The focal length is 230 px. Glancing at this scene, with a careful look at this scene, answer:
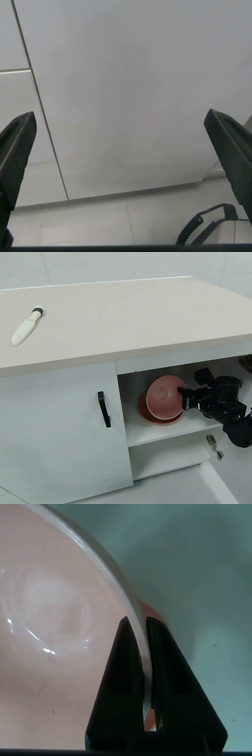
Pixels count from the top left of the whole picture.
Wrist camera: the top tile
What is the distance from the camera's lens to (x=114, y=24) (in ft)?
0.857

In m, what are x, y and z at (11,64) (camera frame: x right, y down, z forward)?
(-0.140, -0.075, 0.267)

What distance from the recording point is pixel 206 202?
765 millimetres

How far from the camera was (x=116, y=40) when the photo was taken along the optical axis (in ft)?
0.910

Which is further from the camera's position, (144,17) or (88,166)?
(88,166)

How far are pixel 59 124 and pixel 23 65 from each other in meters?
0.123

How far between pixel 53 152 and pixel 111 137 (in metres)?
0.117

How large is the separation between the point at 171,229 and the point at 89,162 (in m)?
0.384

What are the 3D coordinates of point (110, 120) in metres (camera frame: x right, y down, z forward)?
(-0.028, -0.009, 0.391)

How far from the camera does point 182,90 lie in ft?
1.236

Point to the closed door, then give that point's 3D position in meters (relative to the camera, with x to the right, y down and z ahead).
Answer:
(126, 91), at (-0.001, -0.052, 0.347)

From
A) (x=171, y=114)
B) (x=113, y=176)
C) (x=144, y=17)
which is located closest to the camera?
(x=144, y=17)

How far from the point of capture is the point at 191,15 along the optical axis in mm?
278

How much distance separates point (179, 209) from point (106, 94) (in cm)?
54.3

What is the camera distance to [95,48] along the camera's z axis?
0.912 ft

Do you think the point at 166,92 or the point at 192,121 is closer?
the point at 166,92

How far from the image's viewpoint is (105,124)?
39.7cm

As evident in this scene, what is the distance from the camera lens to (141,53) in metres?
0.302
